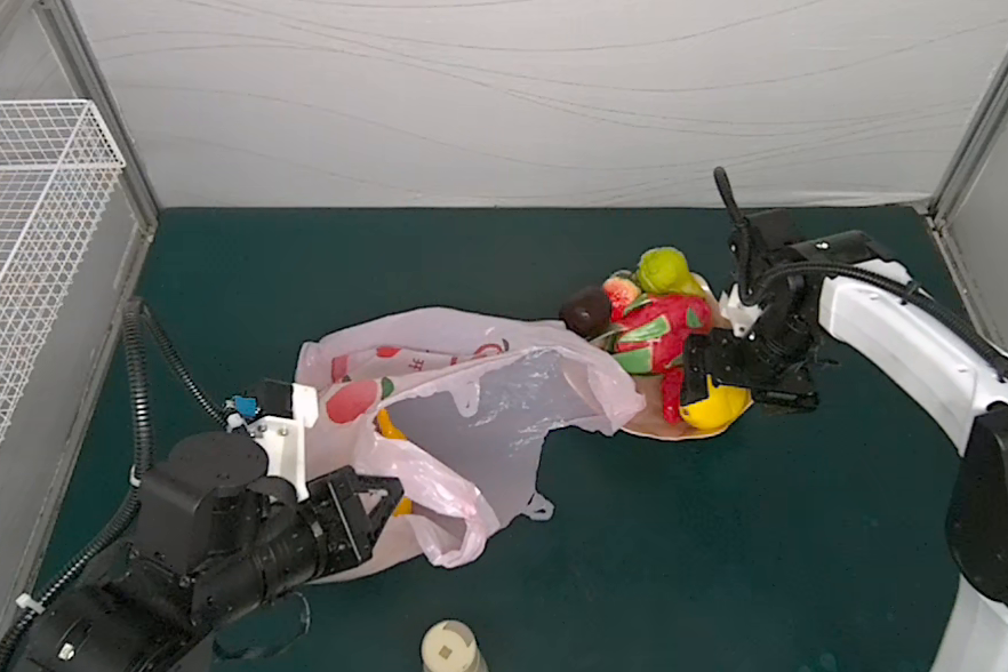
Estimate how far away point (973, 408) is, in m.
0.528
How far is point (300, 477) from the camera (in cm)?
59.0
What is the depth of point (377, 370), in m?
0.922
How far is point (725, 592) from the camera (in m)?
0.907
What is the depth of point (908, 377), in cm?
59.5
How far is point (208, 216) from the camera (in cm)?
126.0
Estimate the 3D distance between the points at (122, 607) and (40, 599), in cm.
5.5
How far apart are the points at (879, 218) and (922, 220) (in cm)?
6.4
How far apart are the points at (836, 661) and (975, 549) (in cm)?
36.4
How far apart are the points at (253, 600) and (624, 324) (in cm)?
58.7
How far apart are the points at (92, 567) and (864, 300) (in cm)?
55.6
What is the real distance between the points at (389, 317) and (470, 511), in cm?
33.5
